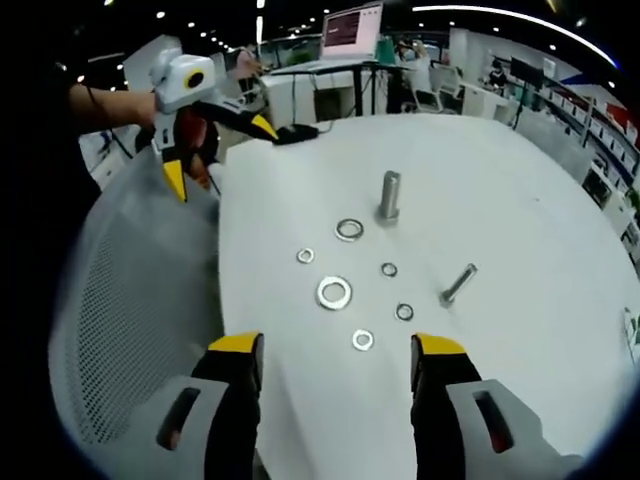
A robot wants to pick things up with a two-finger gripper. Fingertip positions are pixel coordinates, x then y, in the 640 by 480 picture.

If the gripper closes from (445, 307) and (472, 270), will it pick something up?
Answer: Yes

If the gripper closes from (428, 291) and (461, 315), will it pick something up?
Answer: No

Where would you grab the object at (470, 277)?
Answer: [[443, 276], [472, 295]]

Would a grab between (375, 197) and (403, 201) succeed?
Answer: Yes

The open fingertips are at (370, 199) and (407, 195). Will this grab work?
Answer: Yes

